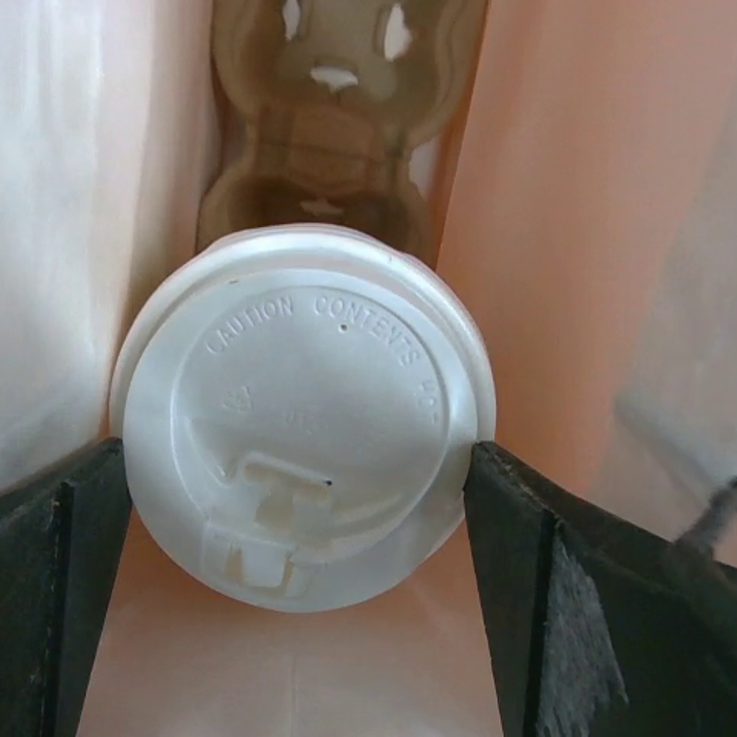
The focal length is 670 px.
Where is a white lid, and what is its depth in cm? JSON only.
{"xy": [300, 413], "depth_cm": 14.1}
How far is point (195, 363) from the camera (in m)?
0.136
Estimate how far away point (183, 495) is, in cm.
14.1
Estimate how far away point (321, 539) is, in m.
0.147
